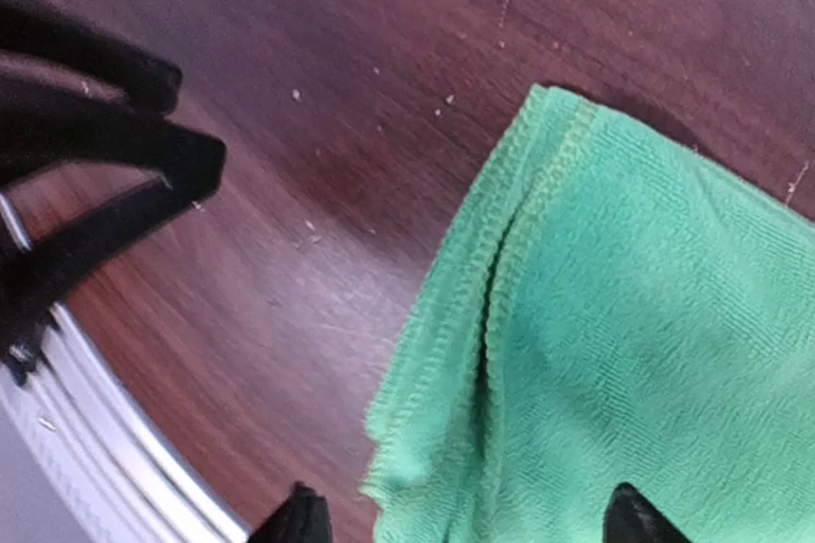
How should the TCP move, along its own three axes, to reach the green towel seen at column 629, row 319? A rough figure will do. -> Right 5 centimetres / up 2 centimetres / forward 5 centimetres.
